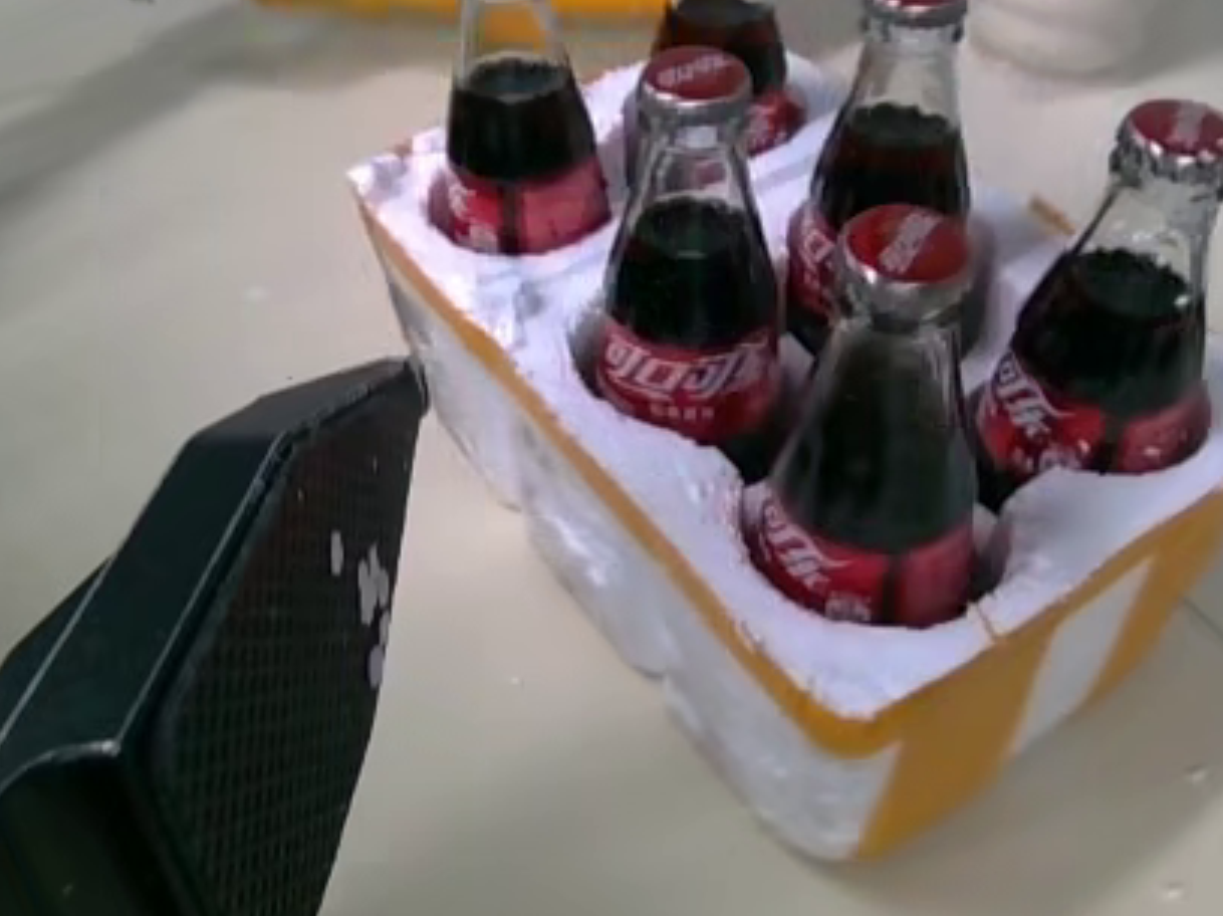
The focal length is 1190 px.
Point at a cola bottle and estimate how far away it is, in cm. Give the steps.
Location: (1094, 390)
Endpoints: (1044, 279), (1202, 360)
Size in the image = sqrt((1202 - 1044)^2 + (360 - 279)^2) = 178 px
True size ≈ 4.3 cm
Distance = focal length * true size / size in the image = 1190 * 4.3 / 178 = 28.7 cm
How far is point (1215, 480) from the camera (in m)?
0.288
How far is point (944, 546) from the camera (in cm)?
25.9
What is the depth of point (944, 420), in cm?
24.6
